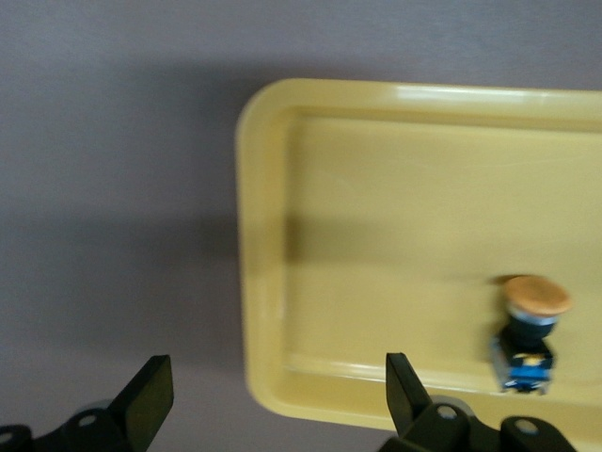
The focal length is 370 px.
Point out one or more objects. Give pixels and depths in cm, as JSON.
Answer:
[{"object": "tray", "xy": [396, 217], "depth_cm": 25.0}, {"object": "button", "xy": [531, 329], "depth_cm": 23.8}]

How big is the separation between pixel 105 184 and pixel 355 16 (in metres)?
0.20

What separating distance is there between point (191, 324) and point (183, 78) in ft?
0.65

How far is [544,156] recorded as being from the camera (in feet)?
0.73

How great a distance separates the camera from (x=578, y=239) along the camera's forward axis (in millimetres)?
241

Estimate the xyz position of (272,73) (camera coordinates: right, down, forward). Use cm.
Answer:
(-1.9, -9.4, 22.2)

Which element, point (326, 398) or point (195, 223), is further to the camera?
point (326, 398)

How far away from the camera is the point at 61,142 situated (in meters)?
0.26

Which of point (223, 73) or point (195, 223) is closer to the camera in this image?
point (223, 73)

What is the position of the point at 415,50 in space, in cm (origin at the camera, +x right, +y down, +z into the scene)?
(6.4, -10.1, 20.6)

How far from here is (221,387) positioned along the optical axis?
0.34 m

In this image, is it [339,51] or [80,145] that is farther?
[80,145]

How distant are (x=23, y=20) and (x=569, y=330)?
16.91 inches

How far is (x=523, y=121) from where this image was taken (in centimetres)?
20.6

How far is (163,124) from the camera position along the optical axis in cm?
24.3

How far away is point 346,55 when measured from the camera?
212 mm

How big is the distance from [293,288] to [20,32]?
249mm

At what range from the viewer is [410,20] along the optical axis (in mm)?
200
